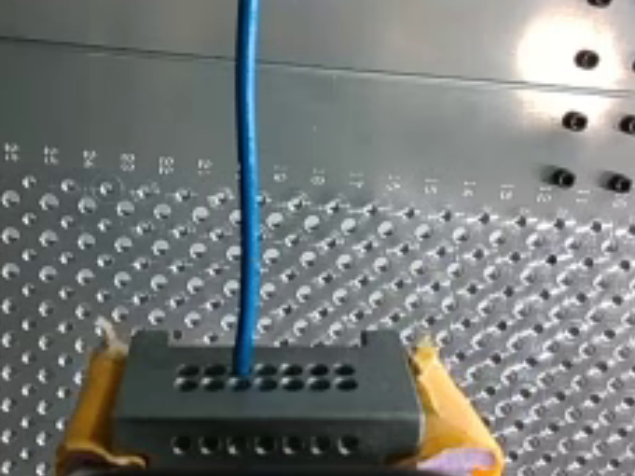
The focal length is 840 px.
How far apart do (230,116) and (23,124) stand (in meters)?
0.106

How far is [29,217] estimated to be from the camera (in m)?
0.438

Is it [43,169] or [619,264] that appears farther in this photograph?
[619,264]

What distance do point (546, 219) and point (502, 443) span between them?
135 mm

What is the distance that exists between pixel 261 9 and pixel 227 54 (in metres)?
0.027

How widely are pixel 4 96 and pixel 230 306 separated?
0.528 ft

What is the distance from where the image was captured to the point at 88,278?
450mm

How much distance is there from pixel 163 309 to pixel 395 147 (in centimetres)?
15.2

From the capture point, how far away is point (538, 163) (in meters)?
0.451

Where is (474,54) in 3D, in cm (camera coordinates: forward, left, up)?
(43.2, -7.8, 9.2)

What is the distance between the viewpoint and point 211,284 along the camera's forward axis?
0.454m

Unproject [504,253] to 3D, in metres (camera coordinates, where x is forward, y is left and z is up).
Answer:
(0.463, -0.101, -0.008)

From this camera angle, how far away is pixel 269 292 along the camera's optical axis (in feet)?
1.506

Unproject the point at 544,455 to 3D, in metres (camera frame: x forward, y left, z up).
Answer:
(0.503, -0.132, -0.127)

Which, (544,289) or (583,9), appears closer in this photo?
(583,9)

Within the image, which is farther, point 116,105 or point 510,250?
point 510,250

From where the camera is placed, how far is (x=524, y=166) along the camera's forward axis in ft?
1.478

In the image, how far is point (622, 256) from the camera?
46.9 centimetres

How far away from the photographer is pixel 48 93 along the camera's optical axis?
41.9cm

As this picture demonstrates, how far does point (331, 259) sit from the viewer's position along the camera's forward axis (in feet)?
1.496

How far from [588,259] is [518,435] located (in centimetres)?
11.0
